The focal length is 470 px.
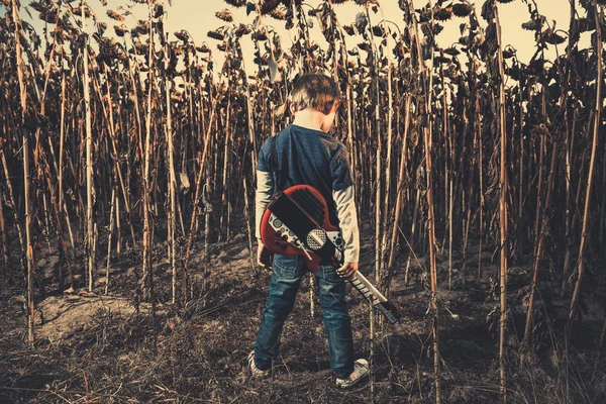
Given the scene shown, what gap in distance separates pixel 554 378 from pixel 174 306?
94.6 inches

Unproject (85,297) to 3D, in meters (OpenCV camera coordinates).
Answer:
(-1.71, 0.75, 3.68)

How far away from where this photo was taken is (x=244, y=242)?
16.2ft

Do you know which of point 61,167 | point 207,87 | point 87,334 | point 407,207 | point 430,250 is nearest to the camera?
point 430,250

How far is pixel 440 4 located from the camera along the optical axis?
3.27 m

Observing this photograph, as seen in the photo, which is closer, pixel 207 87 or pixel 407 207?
pixel 407 207

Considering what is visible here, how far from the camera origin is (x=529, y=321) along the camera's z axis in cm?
232

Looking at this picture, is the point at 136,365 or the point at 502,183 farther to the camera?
the point at 136,365

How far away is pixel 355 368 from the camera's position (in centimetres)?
242

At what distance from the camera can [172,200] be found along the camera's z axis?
3.12 meters

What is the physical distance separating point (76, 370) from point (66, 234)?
10.1ft

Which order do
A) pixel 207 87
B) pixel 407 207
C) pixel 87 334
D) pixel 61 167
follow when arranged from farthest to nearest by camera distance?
1. pixel 207 87
2. pixel 407 207
3. pixel 61 167
4. pixel 87 334

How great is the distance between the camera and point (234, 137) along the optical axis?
6.78 m

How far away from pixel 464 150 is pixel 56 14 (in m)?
3.50

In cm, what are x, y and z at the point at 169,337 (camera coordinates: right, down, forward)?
(-79, 80, 276)

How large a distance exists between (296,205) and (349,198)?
25 cm

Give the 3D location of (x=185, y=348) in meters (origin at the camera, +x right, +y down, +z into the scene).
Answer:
(-0.68, 0.85, 2.73)

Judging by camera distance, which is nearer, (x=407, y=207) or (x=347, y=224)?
(x=347, y=224)

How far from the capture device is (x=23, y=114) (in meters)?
2.66

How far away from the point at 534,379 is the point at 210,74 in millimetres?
4101

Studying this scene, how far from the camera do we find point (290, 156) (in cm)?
222

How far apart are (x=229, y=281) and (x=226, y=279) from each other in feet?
0.26

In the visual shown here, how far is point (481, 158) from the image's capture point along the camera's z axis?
338 cm
